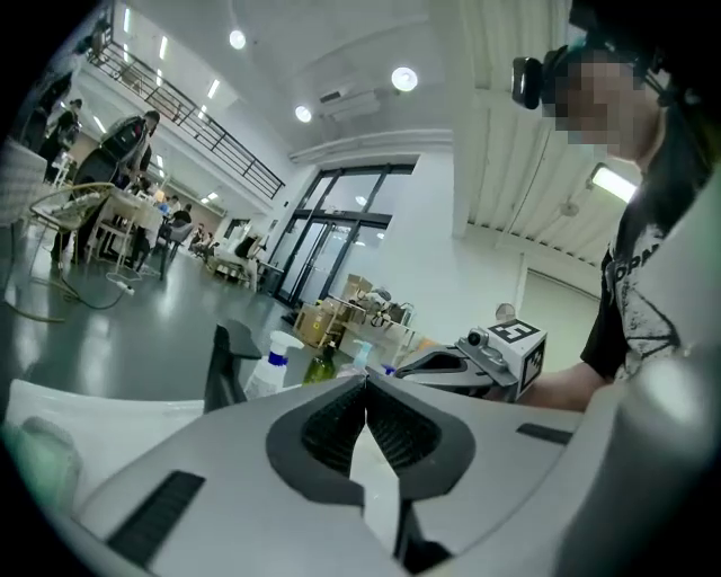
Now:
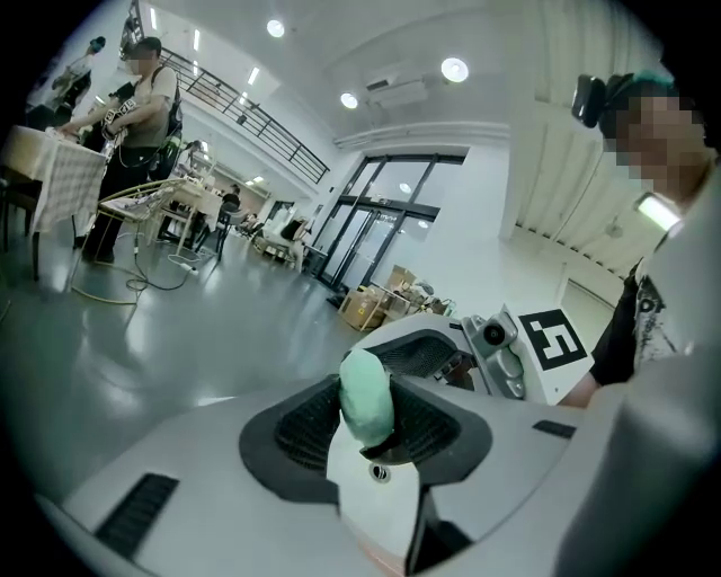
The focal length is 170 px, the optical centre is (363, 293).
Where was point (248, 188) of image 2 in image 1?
[204, 206]
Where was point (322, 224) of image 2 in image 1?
[278, 240]
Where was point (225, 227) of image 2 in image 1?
[167, 243]
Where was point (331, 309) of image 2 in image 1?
[286, 327]
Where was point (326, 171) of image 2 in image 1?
[281, 186]
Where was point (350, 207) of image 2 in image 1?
[305, 221]
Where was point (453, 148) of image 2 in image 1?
[404, 156]
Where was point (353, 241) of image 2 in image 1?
[308, 255]
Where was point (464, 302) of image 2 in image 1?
[424, 305]
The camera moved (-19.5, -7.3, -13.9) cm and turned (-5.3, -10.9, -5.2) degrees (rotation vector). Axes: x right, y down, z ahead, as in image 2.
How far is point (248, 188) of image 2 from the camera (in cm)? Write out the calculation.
Same point in image 1: (204, 206)
Lens distortion: too large to triangulate
Depth by eye ≈ 640.8 cm
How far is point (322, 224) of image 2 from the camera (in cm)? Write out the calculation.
Same point in image 1: (278, 240)
Lens distortion: too large to triangulate
Depth by eye ≈ 507.8 cm
